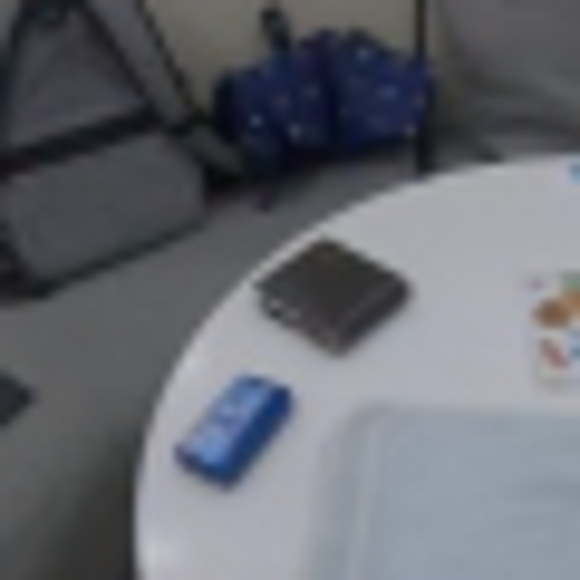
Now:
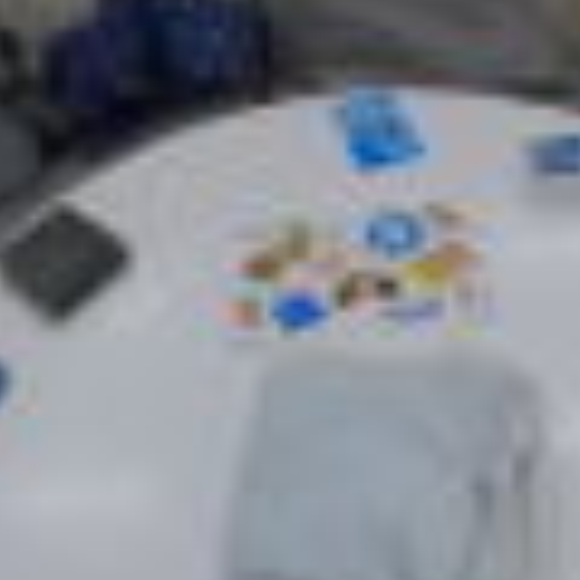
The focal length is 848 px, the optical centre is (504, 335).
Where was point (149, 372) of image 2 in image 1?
[456, 406]
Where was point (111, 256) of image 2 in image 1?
[391, 291]
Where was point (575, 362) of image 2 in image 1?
out of view
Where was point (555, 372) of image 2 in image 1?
out of view
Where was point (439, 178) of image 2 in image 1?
out of view
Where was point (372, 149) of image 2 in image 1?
out of view
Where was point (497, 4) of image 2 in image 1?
out of view
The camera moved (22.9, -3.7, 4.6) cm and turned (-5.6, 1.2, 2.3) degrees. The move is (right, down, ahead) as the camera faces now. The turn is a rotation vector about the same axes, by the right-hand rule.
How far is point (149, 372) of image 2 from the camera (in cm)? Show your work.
In image 1: (456, 406)
Lens distortion: too large to triangulate
Depth by eye ≈ 62.8 cm
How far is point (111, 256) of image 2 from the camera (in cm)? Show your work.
In image 1: (391, 291)
Lens distortion: too large to triangulate
Depth by eye ≈ 68.3 cm
